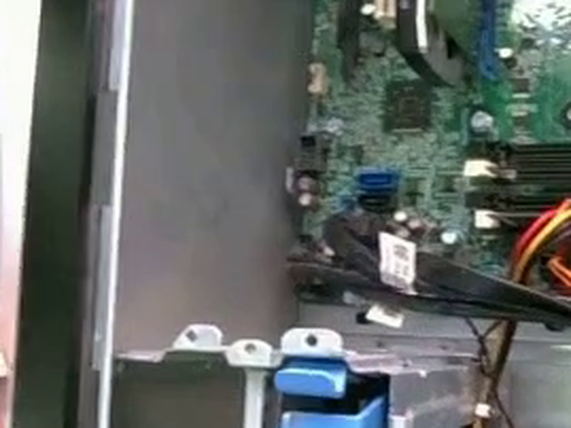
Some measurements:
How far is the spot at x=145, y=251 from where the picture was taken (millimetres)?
280 millimetres
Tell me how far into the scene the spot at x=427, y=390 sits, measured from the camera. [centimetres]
24.1 centimetres
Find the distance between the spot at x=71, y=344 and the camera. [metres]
0.232 metres
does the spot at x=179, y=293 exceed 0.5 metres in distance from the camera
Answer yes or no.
no
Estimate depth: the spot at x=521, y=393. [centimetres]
33.8 centimetres
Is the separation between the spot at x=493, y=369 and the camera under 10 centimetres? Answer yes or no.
no
